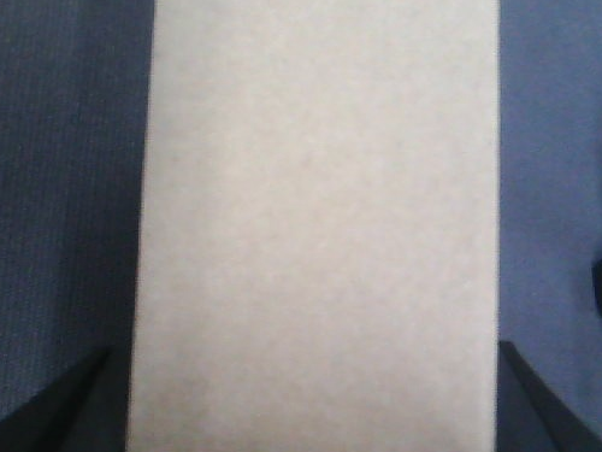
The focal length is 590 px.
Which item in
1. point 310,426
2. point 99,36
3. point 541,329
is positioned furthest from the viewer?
point 541,329

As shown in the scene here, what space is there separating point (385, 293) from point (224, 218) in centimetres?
2.4

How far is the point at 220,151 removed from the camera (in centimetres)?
8.2

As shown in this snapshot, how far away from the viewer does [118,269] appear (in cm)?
26.9

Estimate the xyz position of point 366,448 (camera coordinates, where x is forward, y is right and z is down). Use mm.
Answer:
(77, 8, 28)

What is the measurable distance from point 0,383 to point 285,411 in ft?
0.663

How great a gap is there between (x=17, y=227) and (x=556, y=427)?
23.0 centimetres

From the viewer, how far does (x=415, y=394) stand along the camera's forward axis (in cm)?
7.8

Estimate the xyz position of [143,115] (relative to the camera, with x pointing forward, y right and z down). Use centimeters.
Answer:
(28.9, -7.7, -5.4)

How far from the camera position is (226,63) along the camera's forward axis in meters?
0.084

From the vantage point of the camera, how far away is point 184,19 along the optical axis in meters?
0.085

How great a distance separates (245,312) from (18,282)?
20.1cm

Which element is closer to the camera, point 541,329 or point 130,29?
point 130,29

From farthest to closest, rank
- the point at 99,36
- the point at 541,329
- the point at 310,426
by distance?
the point at 541,329
the point at 99,36
the point at 310,426

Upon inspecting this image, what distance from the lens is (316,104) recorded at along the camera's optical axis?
0.271 ft

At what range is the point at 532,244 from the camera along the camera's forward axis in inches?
15.96

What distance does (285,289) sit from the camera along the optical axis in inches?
3.12

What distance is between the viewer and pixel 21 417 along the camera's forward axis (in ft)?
0.269

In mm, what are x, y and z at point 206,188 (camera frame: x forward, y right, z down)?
(81, -13, -5)

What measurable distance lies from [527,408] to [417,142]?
4.1 cm

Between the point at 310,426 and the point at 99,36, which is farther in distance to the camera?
the point at 99,36

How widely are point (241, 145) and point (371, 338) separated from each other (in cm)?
3.1

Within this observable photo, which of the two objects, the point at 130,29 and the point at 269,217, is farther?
the point at 130,29
